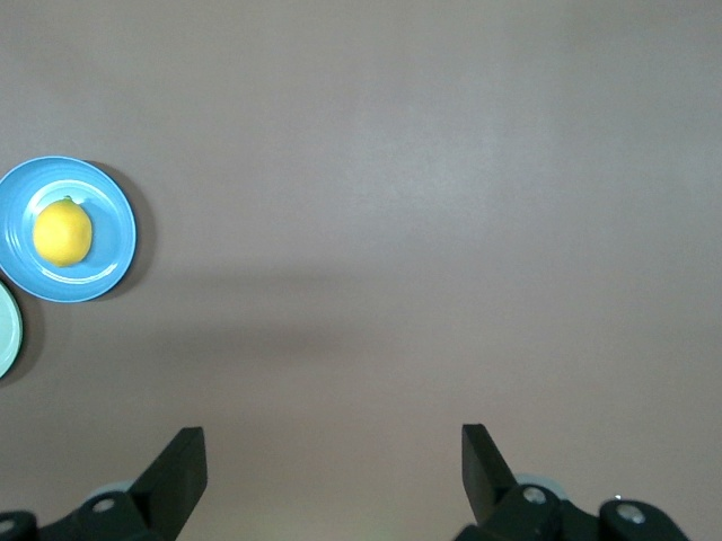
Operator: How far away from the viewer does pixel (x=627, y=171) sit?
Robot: 61.0 centimetres, roughly.
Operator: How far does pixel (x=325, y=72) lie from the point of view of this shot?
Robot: Somewhere near 58.7 centimetres.
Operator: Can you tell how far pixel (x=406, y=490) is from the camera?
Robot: Somewhere near 66.5 centimetres.
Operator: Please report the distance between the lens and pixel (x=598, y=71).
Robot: 59.2 centimetres from the camera.
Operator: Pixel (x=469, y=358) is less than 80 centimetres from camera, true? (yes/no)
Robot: Yes
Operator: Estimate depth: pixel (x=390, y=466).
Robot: That's 66.0 centimetres.
